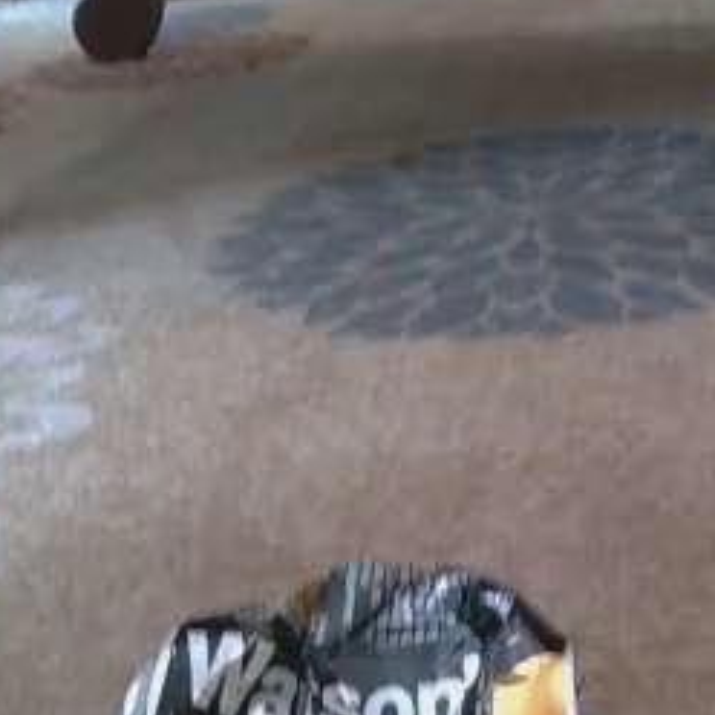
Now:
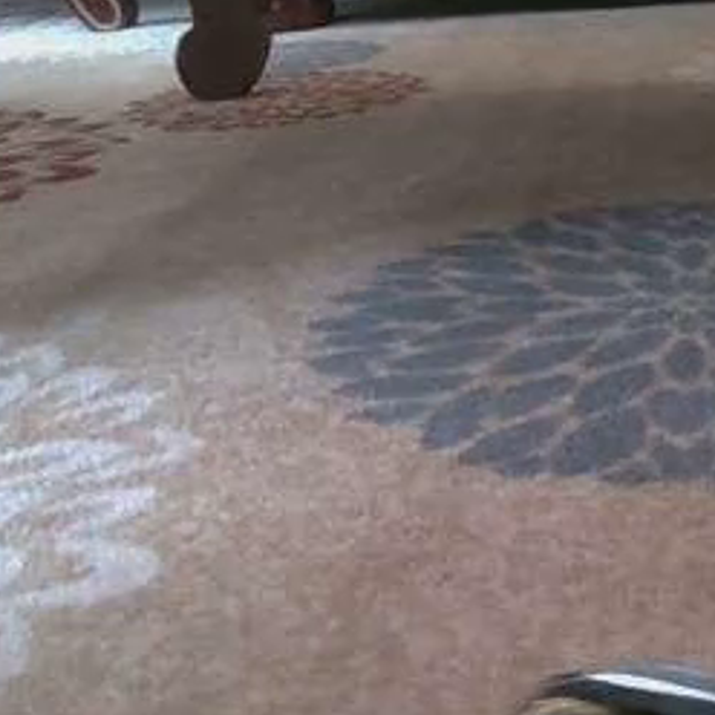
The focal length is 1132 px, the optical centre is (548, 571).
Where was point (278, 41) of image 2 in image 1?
[171, 6]
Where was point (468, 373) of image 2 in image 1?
[345, 270]
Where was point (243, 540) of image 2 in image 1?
[160, 395]
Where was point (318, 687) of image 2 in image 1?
[223, 482]
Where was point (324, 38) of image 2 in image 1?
[216, 3]
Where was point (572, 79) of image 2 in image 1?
[447, 32]
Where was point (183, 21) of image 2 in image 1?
out of view
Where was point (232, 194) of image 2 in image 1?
[134, 142]
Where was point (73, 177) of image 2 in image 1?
out of view
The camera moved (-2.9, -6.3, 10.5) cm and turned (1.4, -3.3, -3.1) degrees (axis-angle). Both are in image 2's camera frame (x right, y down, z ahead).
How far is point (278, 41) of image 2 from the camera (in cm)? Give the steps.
In image 1: (171, 6)
Lens distortion: too large to triangulate
Estimated depth ≈ 146.1 cm
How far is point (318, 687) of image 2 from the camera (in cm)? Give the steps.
In image 1: (223, 482)
Lens distortion: small
With the camera's turn undone = (223, 482) rotated by (-1.4, 3.3, 3.1) degrees = (297, 495)
Shift in y = 495 - 687 = -192 px
Pixels from centre = 495 - 571 = -76 px
Depth = (focal length · move down - pixels from centre · move ahead) / shift = (1132 · (-6.3) - (-76) · 10.5) / (-192) = (-7131.6 - (-798)) / (-192) = -6333.6 / (-192) = 33.0 cm
